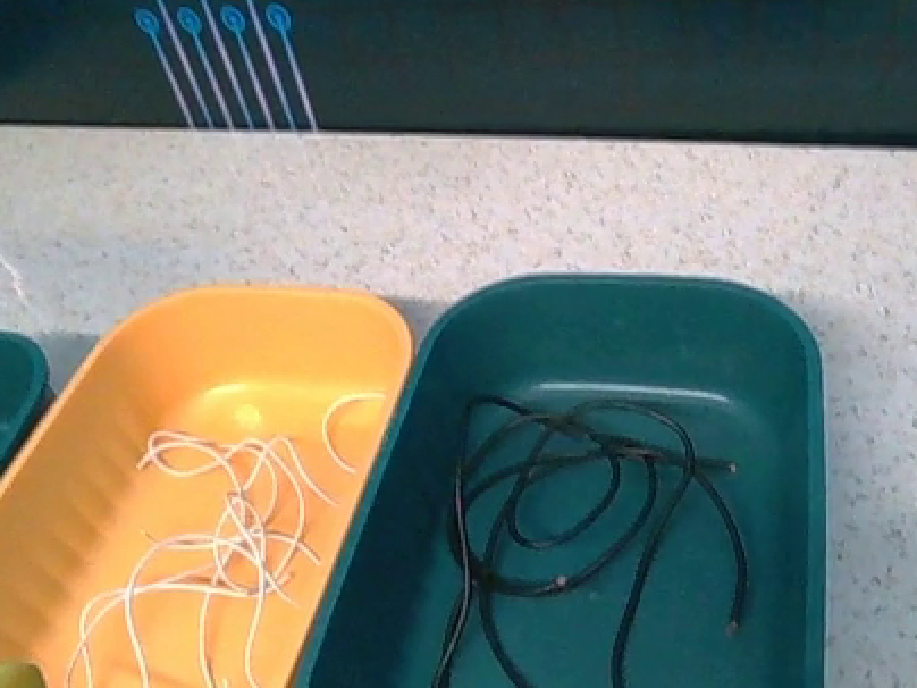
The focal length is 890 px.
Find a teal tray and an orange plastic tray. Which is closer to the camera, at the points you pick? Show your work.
Teal tray: pixel (707, 348), depth: about 39.7 cm
Orange plastic tray: pixel (228, 364), depth: about 46.6 cm
Compare the depths: 39.7 < 46.6
Closer: teal tray
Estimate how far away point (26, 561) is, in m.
0.383
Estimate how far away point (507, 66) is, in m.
0.573
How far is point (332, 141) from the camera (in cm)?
64.1
